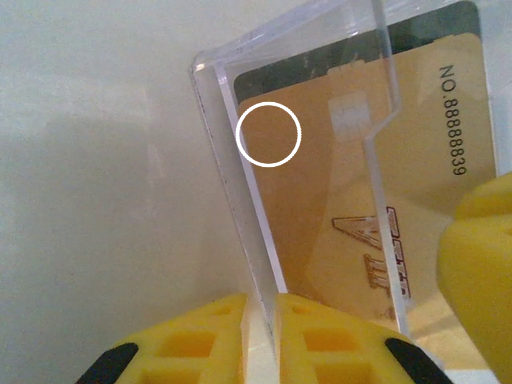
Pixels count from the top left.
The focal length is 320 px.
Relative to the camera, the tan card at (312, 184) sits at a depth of 8.2 centimeters.
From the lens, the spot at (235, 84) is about 8.1 centimeters away.
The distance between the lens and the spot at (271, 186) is 8.4 centimeters.
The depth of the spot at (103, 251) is 7.6 centimeters.
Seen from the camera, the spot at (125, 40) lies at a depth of 7.5 centimeters.
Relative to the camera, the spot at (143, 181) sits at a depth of 8.0 centimeters.
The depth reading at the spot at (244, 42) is 8.9 centimeters.
